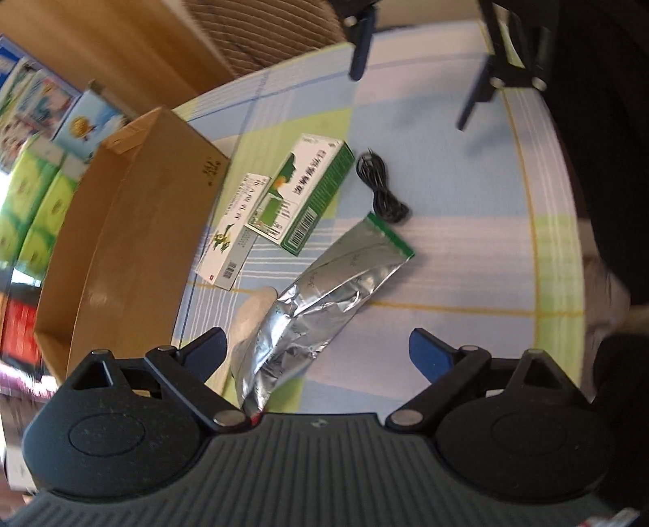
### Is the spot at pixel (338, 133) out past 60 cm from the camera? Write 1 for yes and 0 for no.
0

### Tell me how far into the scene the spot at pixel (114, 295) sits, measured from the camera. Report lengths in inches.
Approximately 10.0 in.

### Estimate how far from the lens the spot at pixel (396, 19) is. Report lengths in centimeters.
Approximately 67.6 cm.

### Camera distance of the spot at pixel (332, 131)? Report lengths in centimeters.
Approximately 32.1 cm.

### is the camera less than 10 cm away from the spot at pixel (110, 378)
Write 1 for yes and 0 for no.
1

